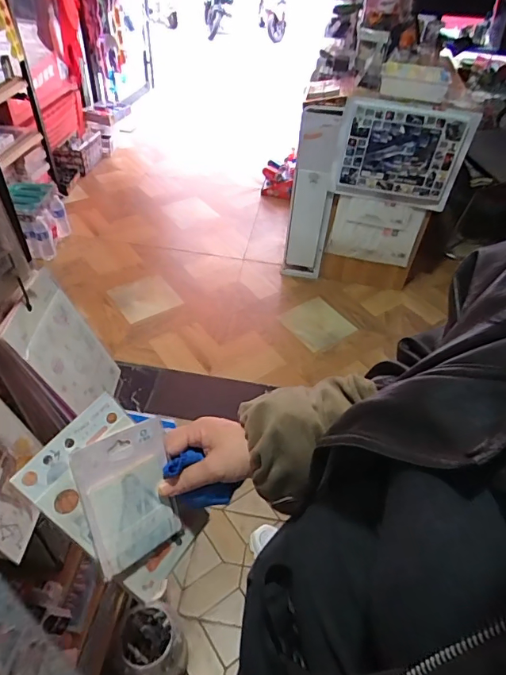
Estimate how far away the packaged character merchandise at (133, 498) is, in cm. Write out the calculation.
Opposite edges: (108, 436), (145, 561)
Actual size ≈ 12.0 cm
Apparent size = √((145 - 108)² + (561 - 436)²) = 130 px
Focal length ≈ 450 px
Distance = focal length × actual size / apparent size = 450 × 12.0 / 130 = 41.5 cm
